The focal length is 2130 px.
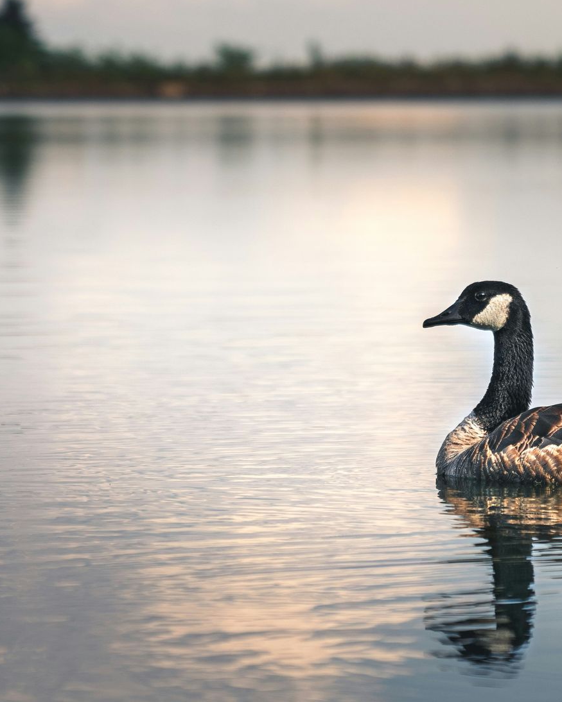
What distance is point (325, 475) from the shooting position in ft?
47.8

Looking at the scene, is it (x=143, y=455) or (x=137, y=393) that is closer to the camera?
(x=143, y=455)

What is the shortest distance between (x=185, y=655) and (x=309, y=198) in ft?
133

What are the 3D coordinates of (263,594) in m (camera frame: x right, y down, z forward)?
(-0.09, 1.24, 10.83)

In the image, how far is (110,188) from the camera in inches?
2101

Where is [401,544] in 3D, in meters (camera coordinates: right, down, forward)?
(0.70, 1.12, 12.27)

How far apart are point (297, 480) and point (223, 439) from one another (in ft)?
6.09

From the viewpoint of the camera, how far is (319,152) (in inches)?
3149

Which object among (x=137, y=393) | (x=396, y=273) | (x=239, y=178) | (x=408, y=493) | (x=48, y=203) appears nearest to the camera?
(x=408, y=493)

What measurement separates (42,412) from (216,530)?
519cm

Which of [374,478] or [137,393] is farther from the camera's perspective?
[137,393]

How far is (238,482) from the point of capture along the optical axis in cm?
1427

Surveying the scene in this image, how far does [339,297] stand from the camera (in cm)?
2801

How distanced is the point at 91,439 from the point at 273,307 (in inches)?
408

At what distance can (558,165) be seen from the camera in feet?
222

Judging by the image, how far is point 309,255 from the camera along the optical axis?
34221 millimetres

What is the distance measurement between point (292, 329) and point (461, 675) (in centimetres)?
1478

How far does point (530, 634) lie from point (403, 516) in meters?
3.17

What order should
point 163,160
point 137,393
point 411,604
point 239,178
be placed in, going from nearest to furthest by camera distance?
point 411,604 < point 137,393 < point 239,178 < point 163,160

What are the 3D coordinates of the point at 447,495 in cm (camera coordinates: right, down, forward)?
(110, 95, 1399)

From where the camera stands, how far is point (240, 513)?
13.1 metres

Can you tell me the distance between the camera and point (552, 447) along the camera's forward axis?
13834 mm

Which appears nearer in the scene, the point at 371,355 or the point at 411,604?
the point at 411,604
